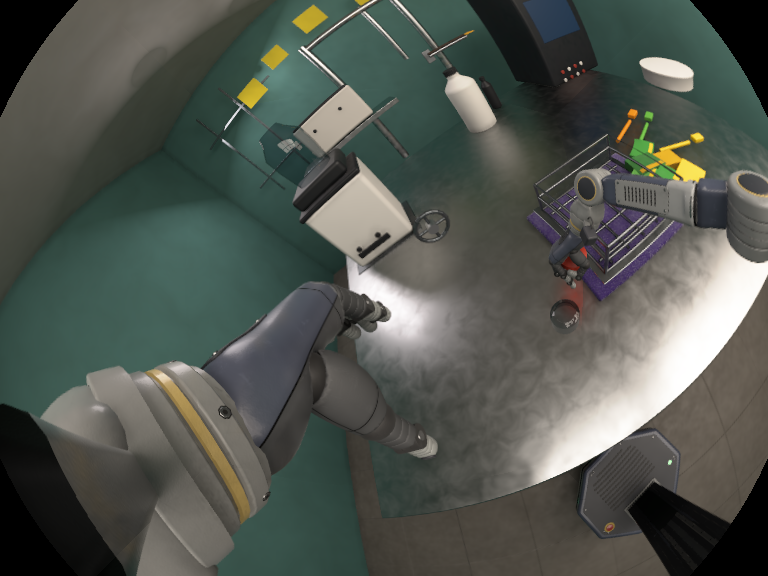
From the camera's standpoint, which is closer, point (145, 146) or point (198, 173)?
point (145, 146)

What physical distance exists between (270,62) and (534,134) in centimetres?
197.1

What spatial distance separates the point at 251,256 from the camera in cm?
211.8

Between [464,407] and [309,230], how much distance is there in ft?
8.294

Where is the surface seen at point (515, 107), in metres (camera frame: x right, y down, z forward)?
(0.746, -1.024, 1.043)

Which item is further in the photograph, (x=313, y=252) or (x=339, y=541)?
(x=313, y=252)

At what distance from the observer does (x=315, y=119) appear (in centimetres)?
108.9

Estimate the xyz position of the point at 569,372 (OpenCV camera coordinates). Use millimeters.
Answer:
(421, 192, 445)

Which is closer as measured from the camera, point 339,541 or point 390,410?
point 390,410

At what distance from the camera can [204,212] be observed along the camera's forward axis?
1.833 meters

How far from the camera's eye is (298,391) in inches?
2.98

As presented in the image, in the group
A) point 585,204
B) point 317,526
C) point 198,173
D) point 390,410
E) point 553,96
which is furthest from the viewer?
point 198,173

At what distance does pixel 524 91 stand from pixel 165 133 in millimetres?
2966

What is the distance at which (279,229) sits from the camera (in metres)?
2.591

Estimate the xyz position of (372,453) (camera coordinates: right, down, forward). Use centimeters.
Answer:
(-3.5, 50.5, 65.8)

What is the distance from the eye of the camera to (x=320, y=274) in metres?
2.948

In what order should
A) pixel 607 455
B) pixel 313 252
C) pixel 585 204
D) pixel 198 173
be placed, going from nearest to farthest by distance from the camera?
pixel 585 204 < pixel 607 455 < pixel 198 173 < pixel 313 252

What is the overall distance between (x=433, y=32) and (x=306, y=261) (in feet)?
9.086

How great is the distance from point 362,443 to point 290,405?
2004 millimetres

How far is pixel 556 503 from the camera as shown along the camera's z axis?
28.99 inches

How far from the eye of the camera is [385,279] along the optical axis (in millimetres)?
1025

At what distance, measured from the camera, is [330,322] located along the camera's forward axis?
0.117 meters

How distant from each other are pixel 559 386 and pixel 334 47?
2552 millimetres
